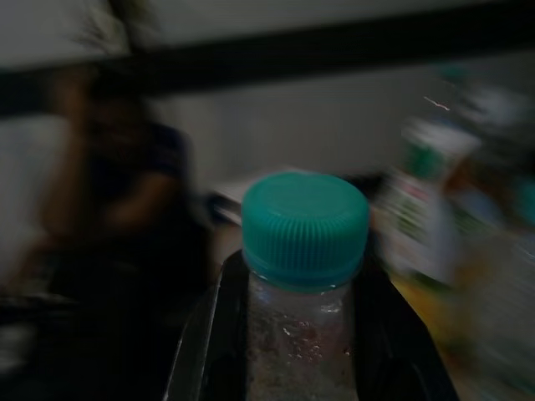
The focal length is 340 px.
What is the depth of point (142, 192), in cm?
92.6
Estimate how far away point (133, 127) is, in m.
0.906
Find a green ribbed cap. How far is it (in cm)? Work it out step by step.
Position in the image: (305, 220)
Edge pixels: (242, 232), (367, 232)
Apparent size = 367 - 242 = 125 px
Real size ~ 2.6 cm
Depth = focal length * real size / apparent size = 340 * 2.6 / 125 = 7.1 cm
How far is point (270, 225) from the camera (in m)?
0.066
